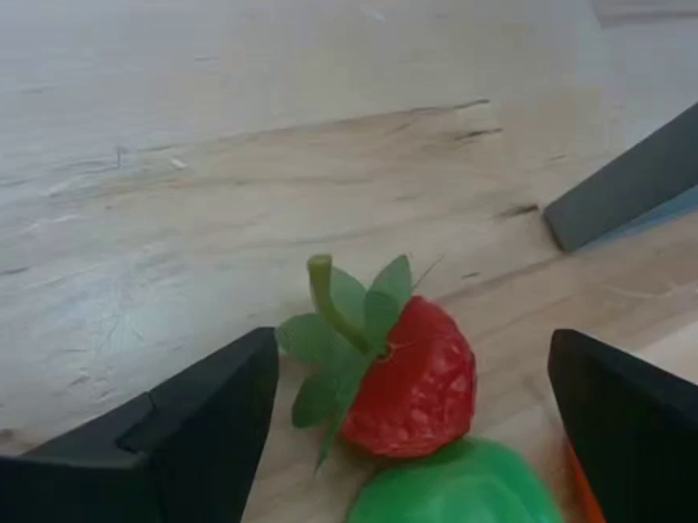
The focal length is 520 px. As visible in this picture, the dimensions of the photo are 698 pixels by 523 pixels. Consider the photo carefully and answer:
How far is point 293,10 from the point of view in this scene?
0.144 metres

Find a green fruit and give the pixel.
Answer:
[455,496]

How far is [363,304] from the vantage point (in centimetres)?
10.0

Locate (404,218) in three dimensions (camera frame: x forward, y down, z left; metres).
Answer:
(0.133, -0.011, -0.015)

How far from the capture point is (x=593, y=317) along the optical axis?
143 mm

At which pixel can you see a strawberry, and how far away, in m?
(407, 379), 0.093 m

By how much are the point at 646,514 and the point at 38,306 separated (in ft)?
0.363

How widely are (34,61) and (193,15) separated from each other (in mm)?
39

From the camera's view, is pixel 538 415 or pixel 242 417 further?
pixel 538 415

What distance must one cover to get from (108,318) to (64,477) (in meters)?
0.066

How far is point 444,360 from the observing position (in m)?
0.095

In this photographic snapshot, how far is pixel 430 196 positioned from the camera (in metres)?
0.138

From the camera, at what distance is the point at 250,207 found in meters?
0.121

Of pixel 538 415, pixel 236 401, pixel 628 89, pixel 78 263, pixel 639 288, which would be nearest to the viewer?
pixel 236 401

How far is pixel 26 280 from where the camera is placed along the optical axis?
0.102m

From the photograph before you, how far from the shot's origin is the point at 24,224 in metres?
0.105

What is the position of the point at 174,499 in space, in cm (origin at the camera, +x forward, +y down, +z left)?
(6.2, 2.9, 2.1)

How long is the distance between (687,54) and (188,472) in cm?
23.4

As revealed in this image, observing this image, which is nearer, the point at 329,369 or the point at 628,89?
the point at 329,369
